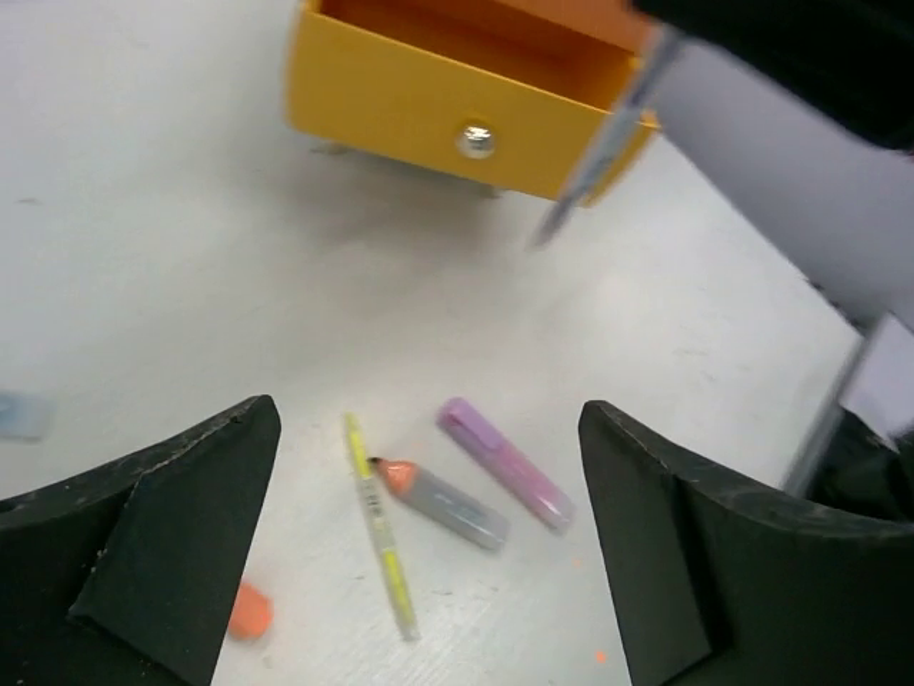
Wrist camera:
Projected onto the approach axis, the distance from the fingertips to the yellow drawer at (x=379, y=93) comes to 23.3 centimetres.
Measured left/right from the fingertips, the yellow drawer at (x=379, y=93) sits 3.5 centimetres to the left.
